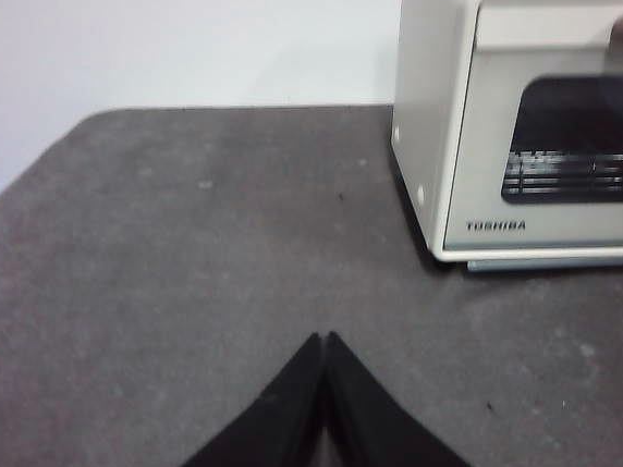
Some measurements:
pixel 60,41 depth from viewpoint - 667 mm
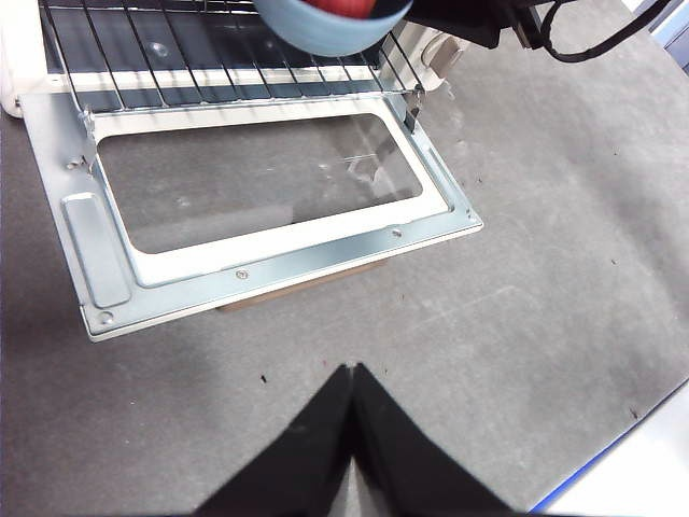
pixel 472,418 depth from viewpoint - 364 mm
